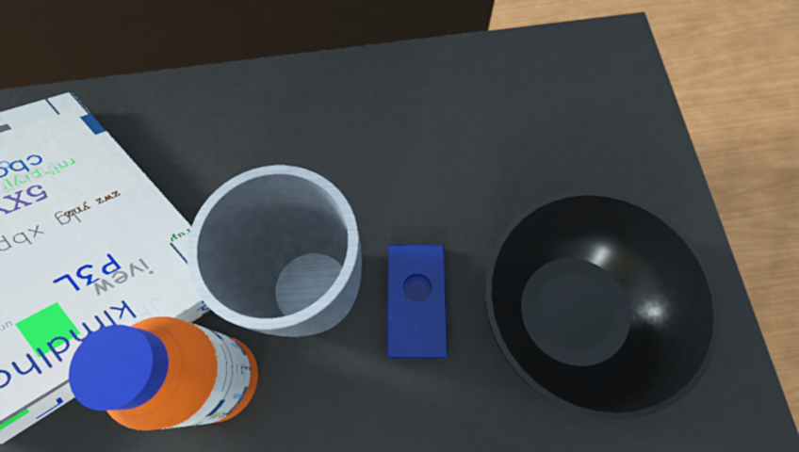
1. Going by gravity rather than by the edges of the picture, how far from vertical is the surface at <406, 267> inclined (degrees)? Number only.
90
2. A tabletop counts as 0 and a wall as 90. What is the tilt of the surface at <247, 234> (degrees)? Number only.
85
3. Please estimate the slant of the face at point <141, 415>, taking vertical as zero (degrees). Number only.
26
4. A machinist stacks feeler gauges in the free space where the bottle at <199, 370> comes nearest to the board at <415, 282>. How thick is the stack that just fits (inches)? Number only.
3
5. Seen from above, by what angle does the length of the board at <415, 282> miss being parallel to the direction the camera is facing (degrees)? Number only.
2
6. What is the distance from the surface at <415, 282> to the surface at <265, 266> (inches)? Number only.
3
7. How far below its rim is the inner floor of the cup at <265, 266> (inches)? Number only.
4
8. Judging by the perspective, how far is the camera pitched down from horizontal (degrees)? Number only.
71
